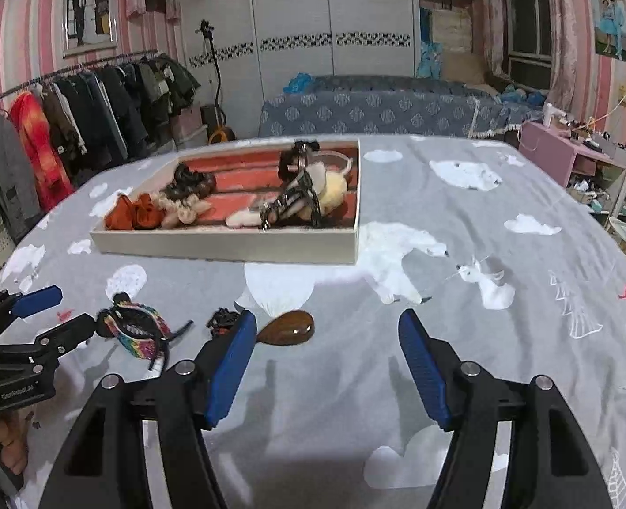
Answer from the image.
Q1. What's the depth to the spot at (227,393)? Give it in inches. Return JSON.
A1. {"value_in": 3.0}

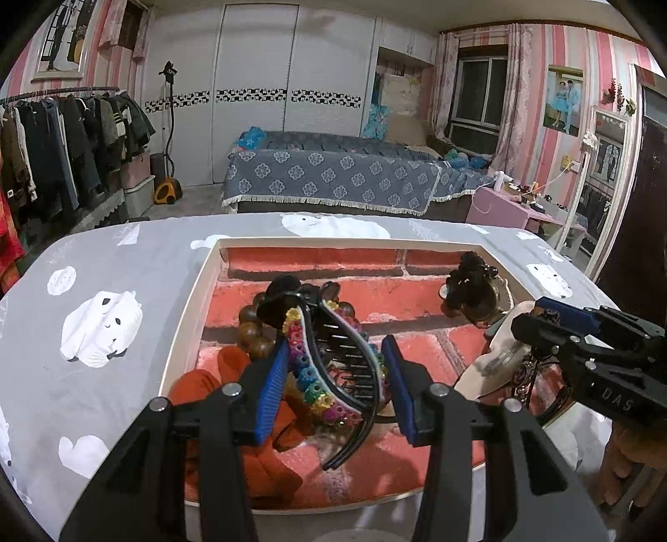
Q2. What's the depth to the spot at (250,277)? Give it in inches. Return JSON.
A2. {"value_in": 9.9}

